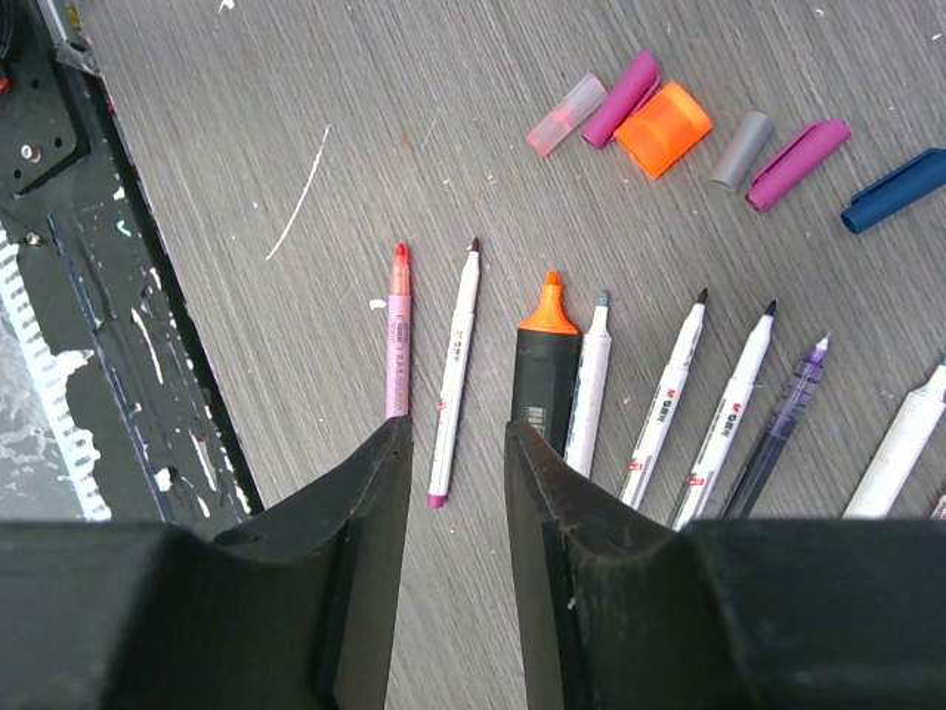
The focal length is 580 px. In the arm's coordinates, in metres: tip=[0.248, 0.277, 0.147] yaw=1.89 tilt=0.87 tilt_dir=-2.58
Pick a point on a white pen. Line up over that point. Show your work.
White pen: pixel (741, 388)
Where the gripper would land: (535, 390)
Error right in the image ≈ 0.087 m
Error up in the image ≈ 0.002 m
Image right, in the arm's axes = (cos(yaw), sin(yaw)) = (cos(1.89), sin(1.89)) = (-0.314, 0.949)
Image up, in the arm's axes = (-sin(yaw), cos(yaw)) = (-0.949, -0.314)
Move = error right × image right + error up × image up = 0.087 × (-0.314, 0.949) + 0.002 × (-0.949, -0.314) = (-0.029, 0.082) m
Goal = tip + move = (0.248, 0.277) + (-0.029, 0.082) = (0.219, 0.359) m
Length of the move = √((-0.029)² + 0.082²) = 0.087 m
Lined up to begin with (within 0.02 m)? 0.087 ≥ 0.02, so no
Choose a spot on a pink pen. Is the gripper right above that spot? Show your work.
Pink pen: pixel (399, 302)
Where the gripper would land: (535, 390)
Error right in the image ≈ -0.068 m
Error up in the image ≈ 0.042 m
Image right, in the arm's axes = (cos(yaw), sin(yaw)) = (cos(1.89), sin(1.89)) = (-0.314, 0.949)
Image up, in the arm's axes = (-sin(yaw), cos(yaw)) = (-0.949, -0.314)
Move = error right × image right + error up × image up = -0.068 × (-0.314, 0.949) + 0.042 × (-0.949, -0.314) = (-0.019, -0.078) m
Goal = tip + move = (0.248, 0.277) + (-0.019, -0.078) = (0.229, 0.199) m
Length of the move = √((-0.019)² + (-0.078)²) = 0.080 m
Lined up (within 0.02 m)? 0.080 ≥ 0.02, so no
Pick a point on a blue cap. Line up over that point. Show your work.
Blue cap: pixel (918, 176)
Where the gripper would land: (535, 390)
Error right in the image ≈ 0.147 m
Error up in the image ≈ 0.084 m
Image right, in the arm's axes = (cos(yaw), sin(yaw)) = (cos(1.89), sin(1.89)) = (-0.314, 0.949)
Image up, in the arm's axes = (-sin(yaw), cos(yaw)) = (-0.949, -0.314)
Move = error right × image right + error up × image up = 0.147 × (-0.314, 0.949) + 0.084 × (-0.949, -0.314) = (-0.126, 0.113) m
Goal = tip + move = (0.248, 0.277) + (-0.126, 0.113) = (0.122, 0.390) m
Length of the move = √((-0.126)² + 0.113²) = 0.169 m
Lined up to begin with (within 0.02 m)? 0.169 ≥ 0.02, so no
